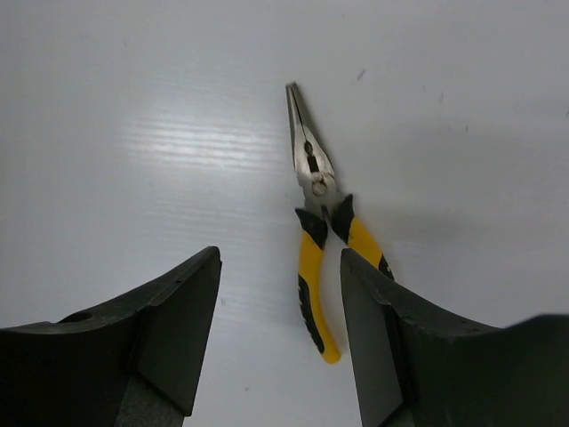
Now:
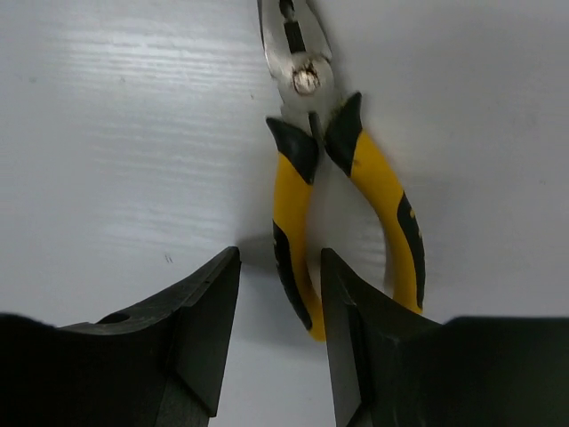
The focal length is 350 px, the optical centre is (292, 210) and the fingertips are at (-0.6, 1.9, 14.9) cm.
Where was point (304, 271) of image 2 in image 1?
[319, 308]
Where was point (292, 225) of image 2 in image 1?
[311, 275]
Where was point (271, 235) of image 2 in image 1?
[296, 285]
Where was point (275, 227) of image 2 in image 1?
[299, 277]
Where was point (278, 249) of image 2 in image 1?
[301, 293]
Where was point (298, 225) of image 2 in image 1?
[314, 276]
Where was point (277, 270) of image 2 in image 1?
[300, 309]
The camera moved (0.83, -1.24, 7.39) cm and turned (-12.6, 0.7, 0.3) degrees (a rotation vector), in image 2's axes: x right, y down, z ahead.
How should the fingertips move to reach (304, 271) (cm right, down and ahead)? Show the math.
Match in image 1: (319, 308)
Lens distortion: small
Without the rotation = (319, 308) rotated by (12.6, -0.7, -0.3) degrees = (314, 228)
Disparity in y = 228 − 271 = -43 px
Pixels from centre = 228 − 210 = 18 px
Depth = (focal length × move down − pixels from centre × move ahead) / disparity = (350 × (-1.24) − 18 × 7.39) / (-43) = (-434 − 133.02) / (-43) = -567.02 / (-43) = 13.2 cm
Right of the camera = (x − centre x) × depth / focal length = (304 − 292) × 13.2 / 350 = 0.5 cm
Down from the camera = (y − centre y) × depth / focal length = (271 − 210) × 13.2 / 350 = 2.3 cm
Offset = (right, down, depth) − fingertips = (0.5, 2.3, 13.2) − (-0.6, 1.9, 14.9) = (1.1, 0.4, -1.7) cm
Is that point where the fingertips would close? maybe
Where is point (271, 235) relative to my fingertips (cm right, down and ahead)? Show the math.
Match in image 1: (296, 285)
Lens distortion: small
Without the rotation = (296, 285) rotated by (12.6, -0.7, -0.3) degrees = (292, 207)
Disparity in y = 207 − 235 = -28 px
Pixels from centre = 207 − 210 = -3 px
Depth = (focal length × move down − pixels from centre × move ahead) / disparity = (350 × (-1.24) − (-3) × 7.39) / (-28) = (-434 − (-22.17)) / (-28) = -411.83 / (-28) = 14.7 cm
Right of the camera = (x − centre x) × depth / focal length = (271 − 292) × 14.7 / 350 = -0.9 cm
Down from the camera = (y − centre y) × depth / focal length = (235 − 210) × 14.7 / 350 = 1.1 cm
Offset = (right, down, depth) − fingertips = (-0.9, 1.1, 14.7) − (-0.6, 1.9, 14.9) = (-0.3, -0.8, -0.2) cm
Is that point where the fingertips would close? maybe
